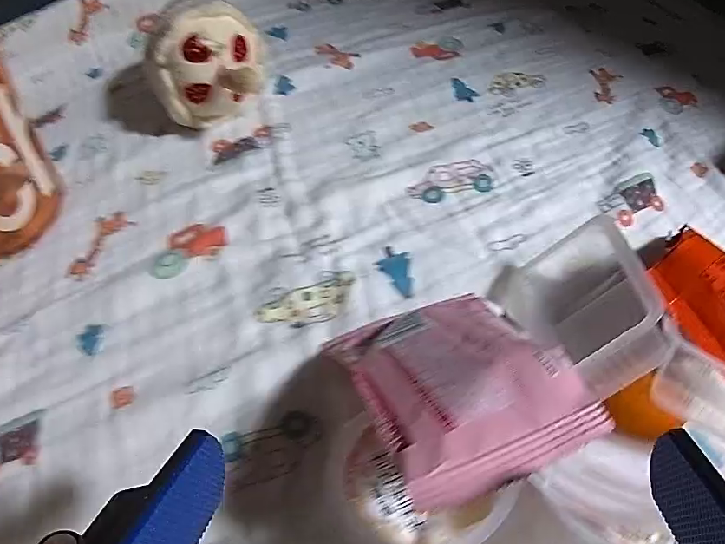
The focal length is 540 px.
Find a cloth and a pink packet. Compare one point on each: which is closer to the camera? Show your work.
Cloth: pixel (166, 347), depth: about 23.3 cm
Pink packet: pixel (465, 398), depth: about 14.6 cm
Comparison: 14.6 < 23.3
Answer: pink packet
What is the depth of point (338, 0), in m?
0.456
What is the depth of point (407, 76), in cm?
37.3
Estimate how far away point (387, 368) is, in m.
0.171
